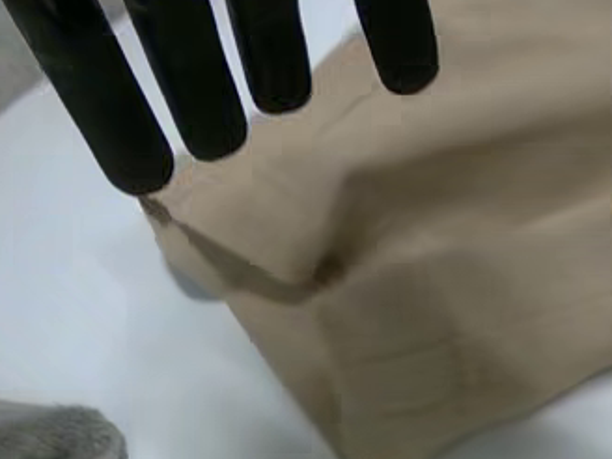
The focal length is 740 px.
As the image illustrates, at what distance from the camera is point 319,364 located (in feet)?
0.799

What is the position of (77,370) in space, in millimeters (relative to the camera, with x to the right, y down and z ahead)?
(-94, 58, 310)

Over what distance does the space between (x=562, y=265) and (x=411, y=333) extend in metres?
0.052

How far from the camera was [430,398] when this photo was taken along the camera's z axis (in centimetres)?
21.6

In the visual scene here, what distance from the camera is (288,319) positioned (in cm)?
26.5

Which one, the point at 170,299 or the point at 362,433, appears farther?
the point at 170,299

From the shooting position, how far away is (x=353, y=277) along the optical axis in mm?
263

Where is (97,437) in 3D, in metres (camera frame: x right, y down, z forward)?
(-0.072, 0.072, 0.259)

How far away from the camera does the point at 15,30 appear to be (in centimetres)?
64.6

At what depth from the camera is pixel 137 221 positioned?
0.374 m

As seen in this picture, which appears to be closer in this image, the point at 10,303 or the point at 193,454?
the point at 193,454

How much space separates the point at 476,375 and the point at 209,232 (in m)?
0.143

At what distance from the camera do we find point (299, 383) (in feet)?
0.798

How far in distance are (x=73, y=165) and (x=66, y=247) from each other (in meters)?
0.094

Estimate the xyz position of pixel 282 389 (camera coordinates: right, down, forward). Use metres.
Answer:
(-0.008, 0.054, 0.247)

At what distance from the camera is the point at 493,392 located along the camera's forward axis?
207mm

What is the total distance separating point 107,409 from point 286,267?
0.086m

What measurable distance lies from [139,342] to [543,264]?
165 millimetres

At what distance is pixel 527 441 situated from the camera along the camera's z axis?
0.194 metres

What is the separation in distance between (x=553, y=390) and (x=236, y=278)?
137 mm
